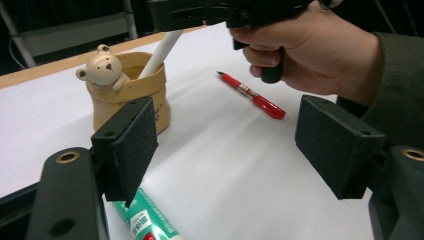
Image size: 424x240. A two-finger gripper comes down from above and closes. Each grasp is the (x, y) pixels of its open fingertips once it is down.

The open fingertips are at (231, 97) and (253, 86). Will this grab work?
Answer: Yes

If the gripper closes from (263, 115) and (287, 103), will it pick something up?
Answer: No

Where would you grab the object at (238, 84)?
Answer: [[230, 97], [257, 88]]

